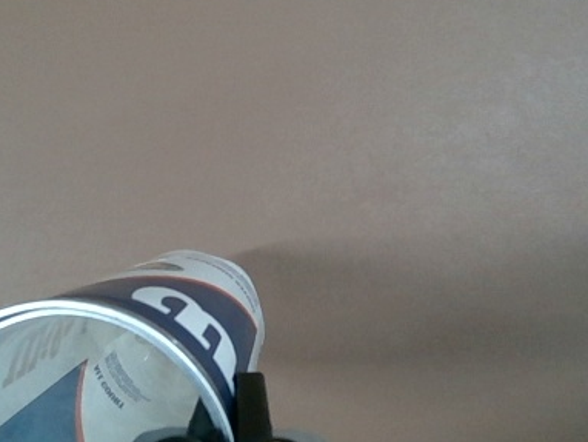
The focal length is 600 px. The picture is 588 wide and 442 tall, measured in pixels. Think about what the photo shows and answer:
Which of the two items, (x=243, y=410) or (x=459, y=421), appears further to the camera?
(x=459, y=421)

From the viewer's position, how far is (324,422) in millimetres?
366

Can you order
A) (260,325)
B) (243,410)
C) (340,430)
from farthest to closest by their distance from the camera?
(340,430) → (260,325) → (243,410)

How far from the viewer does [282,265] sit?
0.37 metres

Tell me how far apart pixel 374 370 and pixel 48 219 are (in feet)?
0.74

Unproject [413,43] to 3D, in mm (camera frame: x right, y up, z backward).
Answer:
(77, 115, -386)

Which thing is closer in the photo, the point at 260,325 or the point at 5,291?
the point at 260,325

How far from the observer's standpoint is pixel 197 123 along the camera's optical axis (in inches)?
14.95

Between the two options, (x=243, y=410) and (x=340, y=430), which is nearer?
(x=243, y=410)

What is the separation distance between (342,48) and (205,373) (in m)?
0.29

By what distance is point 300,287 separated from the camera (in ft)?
1.22

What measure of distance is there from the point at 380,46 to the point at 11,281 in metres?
0.28

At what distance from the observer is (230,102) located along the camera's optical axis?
38.1cm

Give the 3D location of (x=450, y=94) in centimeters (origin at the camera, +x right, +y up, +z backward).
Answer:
(10.0, 8.1, -38.3)

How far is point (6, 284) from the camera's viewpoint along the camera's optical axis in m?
0.37

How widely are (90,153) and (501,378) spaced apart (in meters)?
0.29

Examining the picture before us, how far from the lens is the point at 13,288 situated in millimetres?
370

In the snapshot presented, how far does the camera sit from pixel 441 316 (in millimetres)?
372

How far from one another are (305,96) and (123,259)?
155 mm

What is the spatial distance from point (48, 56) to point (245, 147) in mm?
144

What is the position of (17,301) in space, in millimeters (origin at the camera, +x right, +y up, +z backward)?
(-174, -50, -370)

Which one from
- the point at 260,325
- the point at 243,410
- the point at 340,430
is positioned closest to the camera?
the point at 243,410

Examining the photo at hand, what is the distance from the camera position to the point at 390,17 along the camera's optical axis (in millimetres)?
387
